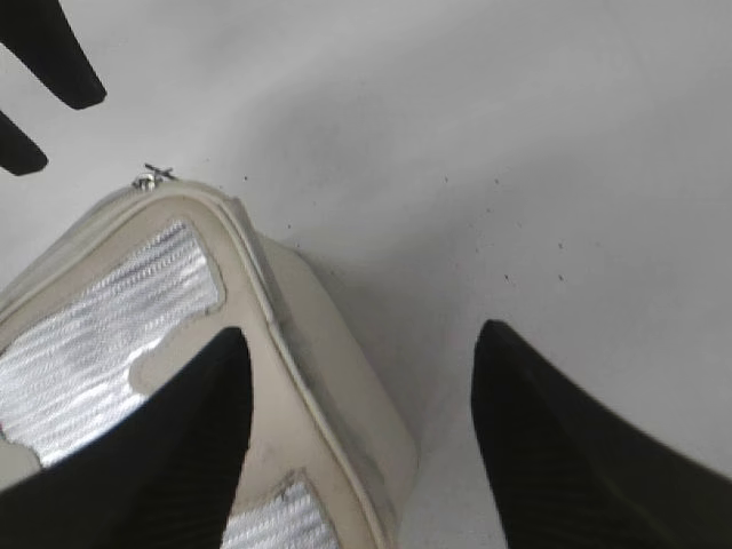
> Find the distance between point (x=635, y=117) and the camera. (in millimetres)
333 millimetres or so.
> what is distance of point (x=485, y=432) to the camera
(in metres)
It's about 0.112 metres away.
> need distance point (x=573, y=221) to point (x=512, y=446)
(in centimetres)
About 26.0 centimetres, straight-line.
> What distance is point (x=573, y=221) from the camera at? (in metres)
It's about 0.331 metres away.
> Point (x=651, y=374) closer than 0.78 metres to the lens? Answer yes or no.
Yes.
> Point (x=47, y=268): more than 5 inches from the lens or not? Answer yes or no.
Yes.
